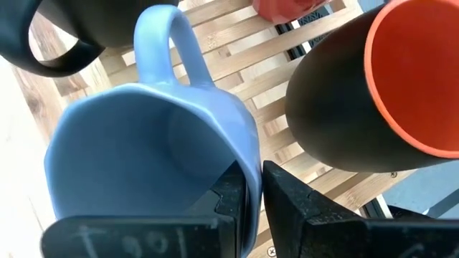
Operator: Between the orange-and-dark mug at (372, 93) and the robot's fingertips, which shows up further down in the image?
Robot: the robot's fingertips
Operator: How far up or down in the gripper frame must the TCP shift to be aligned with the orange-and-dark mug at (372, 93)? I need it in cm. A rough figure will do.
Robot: up 3 cm
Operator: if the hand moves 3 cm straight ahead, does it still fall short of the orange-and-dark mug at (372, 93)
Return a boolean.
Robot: false
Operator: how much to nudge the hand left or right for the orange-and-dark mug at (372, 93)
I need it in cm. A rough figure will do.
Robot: right 6 cm
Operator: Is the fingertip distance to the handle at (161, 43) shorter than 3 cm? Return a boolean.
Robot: false
